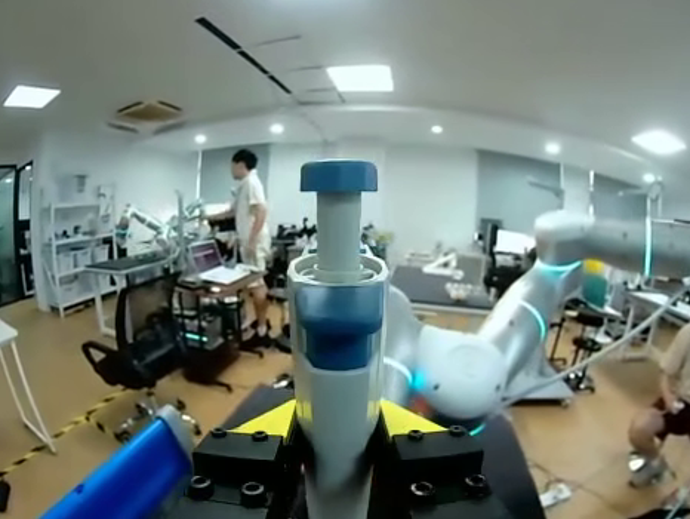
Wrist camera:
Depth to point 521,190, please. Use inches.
192.0 in
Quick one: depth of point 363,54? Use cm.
232.0 cm
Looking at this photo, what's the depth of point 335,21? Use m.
1.787 m
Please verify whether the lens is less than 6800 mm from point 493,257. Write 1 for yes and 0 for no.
1
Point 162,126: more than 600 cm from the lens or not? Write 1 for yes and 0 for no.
0
